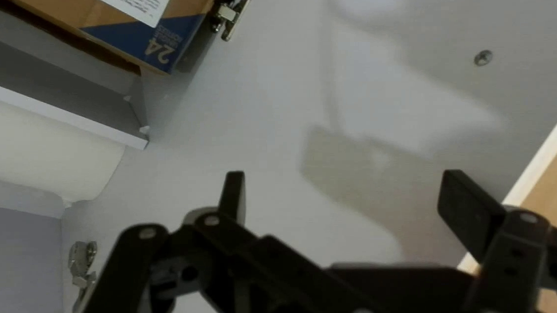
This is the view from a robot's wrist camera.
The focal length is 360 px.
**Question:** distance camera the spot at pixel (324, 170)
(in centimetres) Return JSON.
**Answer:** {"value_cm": 24.6}

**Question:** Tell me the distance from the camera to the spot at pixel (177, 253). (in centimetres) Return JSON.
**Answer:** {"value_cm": 11.1}

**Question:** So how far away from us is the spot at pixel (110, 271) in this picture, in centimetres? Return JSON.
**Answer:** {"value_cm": 9.2}

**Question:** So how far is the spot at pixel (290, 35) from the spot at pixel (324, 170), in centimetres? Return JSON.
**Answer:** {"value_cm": 15.2}

